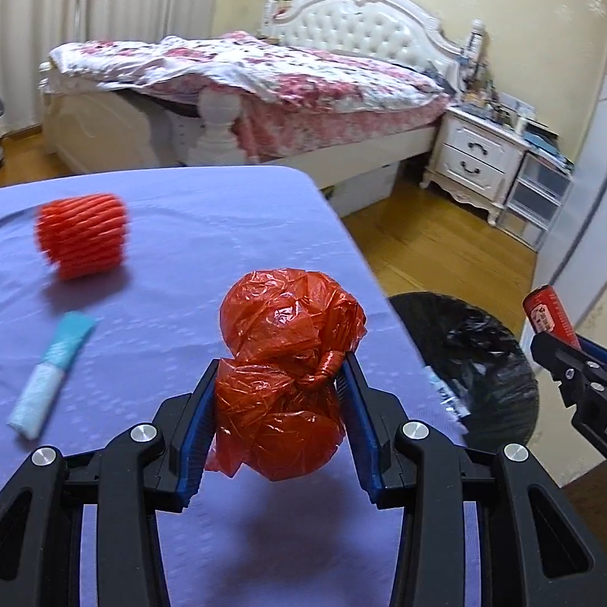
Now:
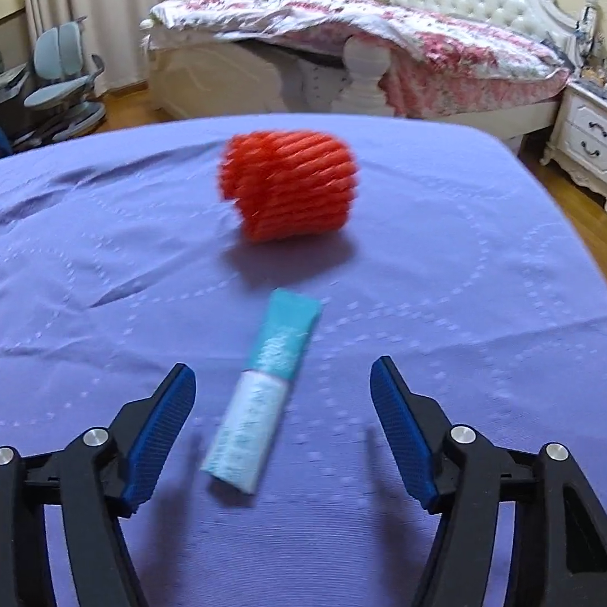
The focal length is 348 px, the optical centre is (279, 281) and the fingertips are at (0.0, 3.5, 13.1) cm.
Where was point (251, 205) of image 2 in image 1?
[52, 254]
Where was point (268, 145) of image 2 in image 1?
[59, 210]
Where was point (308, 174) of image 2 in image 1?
[85, 229]
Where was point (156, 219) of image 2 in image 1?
[7, 265]
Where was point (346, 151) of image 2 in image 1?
[120, 208]
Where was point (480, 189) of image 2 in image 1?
[261, 221]
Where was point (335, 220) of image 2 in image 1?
[111, 260]
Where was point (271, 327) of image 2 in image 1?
[59, 337]
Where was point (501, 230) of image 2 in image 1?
[266, 254]
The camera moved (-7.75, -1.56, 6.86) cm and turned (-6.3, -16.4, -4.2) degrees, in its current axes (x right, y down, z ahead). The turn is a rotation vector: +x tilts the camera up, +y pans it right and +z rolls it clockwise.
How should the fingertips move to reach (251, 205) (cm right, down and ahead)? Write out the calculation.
Match in image 1: (52, 254)
Lens distortion: too large to triangulate
Depth by eye: about 16.8 cm
Right of the camera = (x - centre x) * depth / focal length = (251 - 279) * 16.8 / 348 = -1.4 cm
Down from the camera = (y - centre y) * depth / focal length = (205 - 281) * 16.8 / 348 = -3.7 cm
From the fingertips = (right, down, depth) - fingertips = (-1.4, -3.7, 16.8) - (0.0, 3.5, 13.1) = (-1.4, -7.2, 3.7) cm
Between the fingers? no
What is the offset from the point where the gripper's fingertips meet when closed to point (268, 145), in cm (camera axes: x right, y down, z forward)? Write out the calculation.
Match in image 1: (59, 210)
Lens distortion: too large to triangulate
Depth by eye: about 15.6 cm
Right of the camera: about -0.5 cm
Down from the camera: about -6.4 cm
From the fingertips = (right, down, depth) - fingertips = (-0.5, -6.4, 15.6) - (0.0, 3.5, 13.1) = (-0.5, -9.9, 2.5) cm
Between the fingers? no
